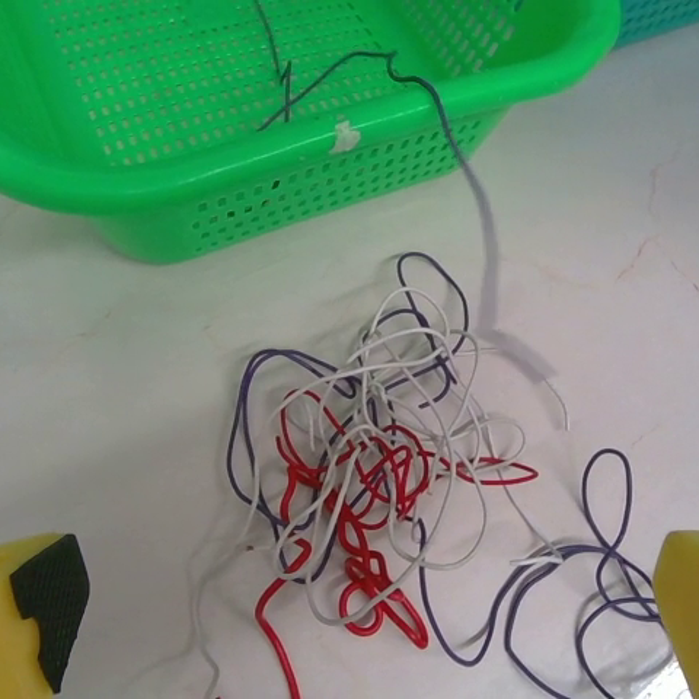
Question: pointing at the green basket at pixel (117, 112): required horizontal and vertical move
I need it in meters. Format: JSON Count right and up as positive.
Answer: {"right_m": -0.125, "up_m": 0.055}

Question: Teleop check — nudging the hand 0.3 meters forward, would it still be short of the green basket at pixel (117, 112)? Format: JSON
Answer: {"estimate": false}

